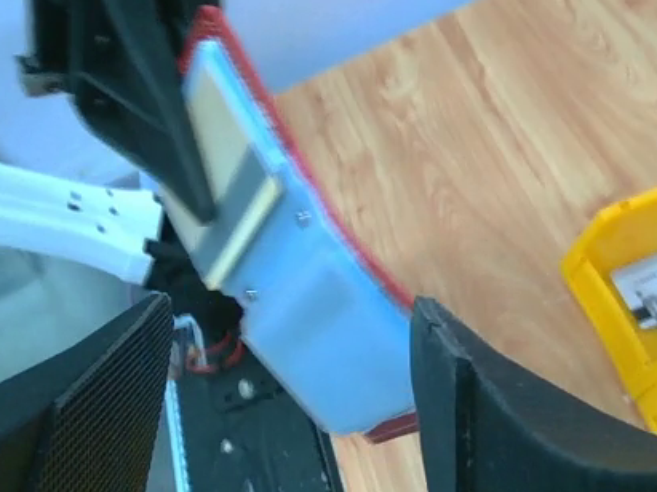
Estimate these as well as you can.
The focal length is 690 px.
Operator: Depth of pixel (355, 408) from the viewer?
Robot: 25.6 centimeters
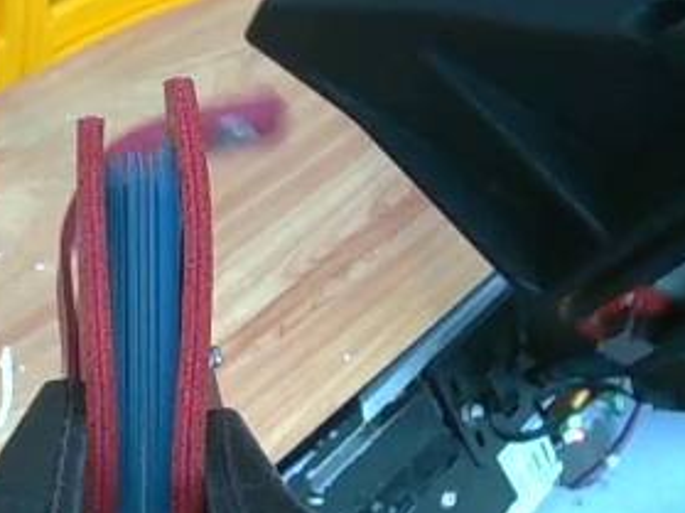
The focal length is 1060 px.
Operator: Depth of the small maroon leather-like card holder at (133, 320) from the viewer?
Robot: 12.2 centimeters
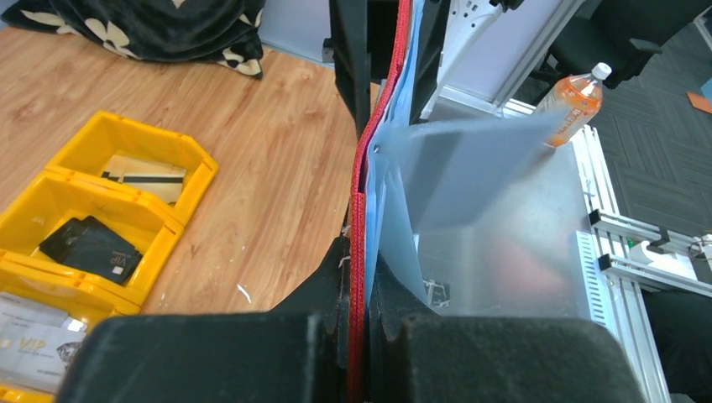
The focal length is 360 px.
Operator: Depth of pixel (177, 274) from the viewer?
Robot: 51.2 centimeters
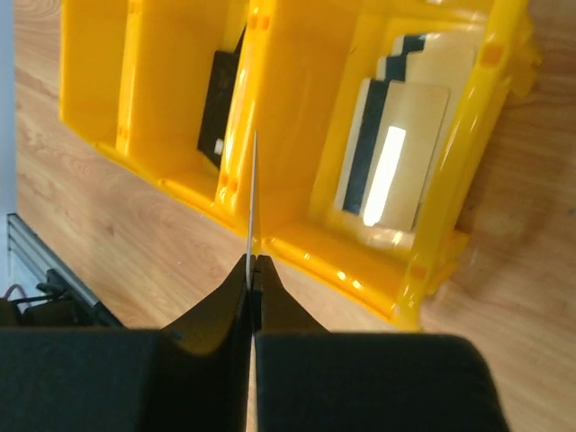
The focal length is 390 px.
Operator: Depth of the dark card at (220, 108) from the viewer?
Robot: 31.7 centimeters
